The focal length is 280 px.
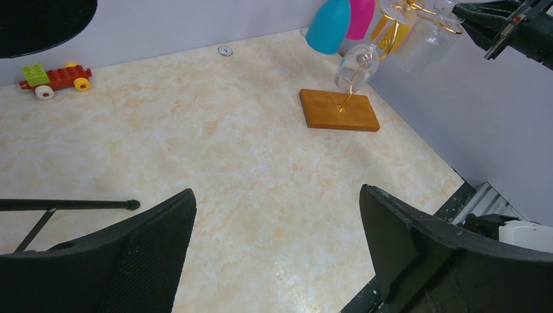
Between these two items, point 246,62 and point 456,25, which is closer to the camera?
point 456,25

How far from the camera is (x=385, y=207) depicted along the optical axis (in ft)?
0.373

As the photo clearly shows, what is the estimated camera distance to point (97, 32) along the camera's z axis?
0.573 metres

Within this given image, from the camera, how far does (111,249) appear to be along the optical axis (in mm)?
73

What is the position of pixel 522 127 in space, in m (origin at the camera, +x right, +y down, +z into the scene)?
(0.603, -0.073, 0.696)

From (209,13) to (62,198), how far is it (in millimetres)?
524

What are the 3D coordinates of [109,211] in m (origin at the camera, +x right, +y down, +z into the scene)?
(-0.292, 0.094, 0.476)

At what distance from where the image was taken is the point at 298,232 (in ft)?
1.832

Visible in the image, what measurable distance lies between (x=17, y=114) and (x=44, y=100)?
0.163ft

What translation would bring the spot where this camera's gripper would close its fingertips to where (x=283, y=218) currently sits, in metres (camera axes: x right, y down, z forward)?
(0.006, 0.105, 0.415)

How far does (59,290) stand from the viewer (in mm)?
57

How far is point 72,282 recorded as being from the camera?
0.193 feet

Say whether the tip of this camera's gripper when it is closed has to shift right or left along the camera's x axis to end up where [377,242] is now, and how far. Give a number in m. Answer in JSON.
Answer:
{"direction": "right", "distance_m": 0.042}

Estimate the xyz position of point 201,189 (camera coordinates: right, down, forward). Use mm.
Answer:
(-155, 64, 547)

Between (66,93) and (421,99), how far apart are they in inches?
36.39

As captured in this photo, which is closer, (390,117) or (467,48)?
(467,48)

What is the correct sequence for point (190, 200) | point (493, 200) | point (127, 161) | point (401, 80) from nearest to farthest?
point (190, 200) → point (127, 161) → point (493, 200) → point (401, 80)

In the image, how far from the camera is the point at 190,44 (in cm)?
73.8

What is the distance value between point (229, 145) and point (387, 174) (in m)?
0.402

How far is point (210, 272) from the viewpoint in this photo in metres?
0.472

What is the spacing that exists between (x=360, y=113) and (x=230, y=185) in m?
0.425

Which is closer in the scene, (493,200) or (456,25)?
(456,25)

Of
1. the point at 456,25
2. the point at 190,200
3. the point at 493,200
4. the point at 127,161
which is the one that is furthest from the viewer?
the point at 493,200

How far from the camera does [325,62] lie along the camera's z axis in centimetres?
90.0

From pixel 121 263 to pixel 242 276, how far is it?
0.442 m

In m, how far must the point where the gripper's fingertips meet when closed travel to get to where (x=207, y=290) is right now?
0.385

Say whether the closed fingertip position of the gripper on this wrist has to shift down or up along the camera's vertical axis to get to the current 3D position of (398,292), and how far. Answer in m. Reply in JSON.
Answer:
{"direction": "down", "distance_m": 0.031}
